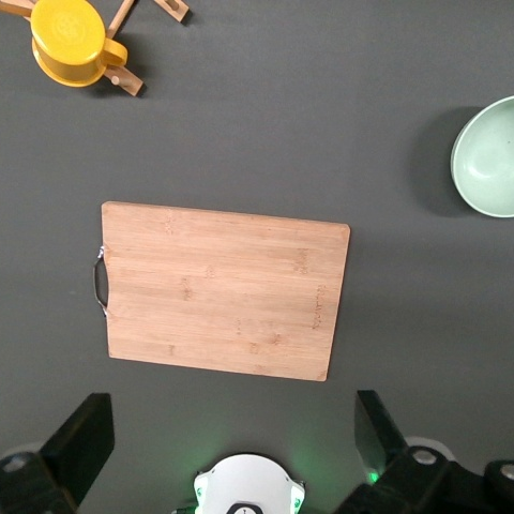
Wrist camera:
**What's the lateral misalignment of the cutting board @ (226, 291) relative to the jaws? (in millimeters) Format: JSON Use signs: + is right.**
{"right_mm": -39}

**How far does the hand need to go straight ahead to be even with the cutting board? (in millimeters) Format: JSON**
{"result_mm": 419}

